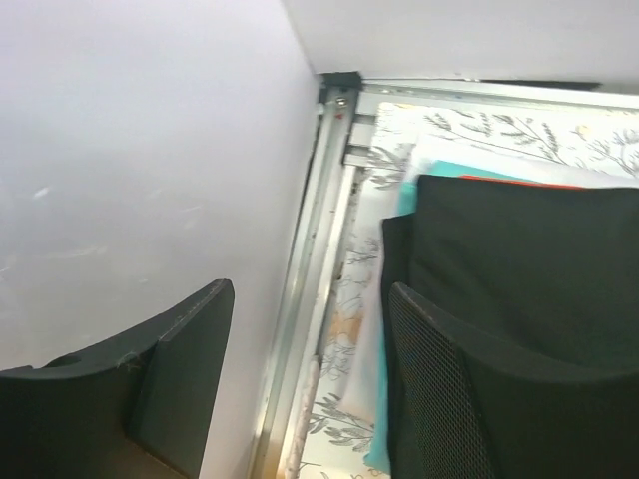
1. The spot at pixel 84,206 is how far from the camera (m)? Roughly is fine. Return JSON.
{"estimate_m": 0.13}
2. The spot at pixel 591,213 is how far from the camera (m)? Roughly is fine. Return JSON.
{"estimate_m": 0.21}
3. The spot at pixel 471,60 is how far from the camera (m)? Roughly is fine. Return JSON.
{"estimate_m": 0.30}
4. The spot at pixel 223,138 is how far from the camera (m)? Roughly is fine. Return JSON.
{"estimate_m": 0.21}
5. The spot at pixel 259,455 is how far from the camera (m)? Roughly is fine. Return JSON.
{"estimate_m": 0.33}
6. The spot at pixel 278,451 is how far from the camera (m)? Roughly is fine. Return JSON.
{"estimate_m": 0.32}
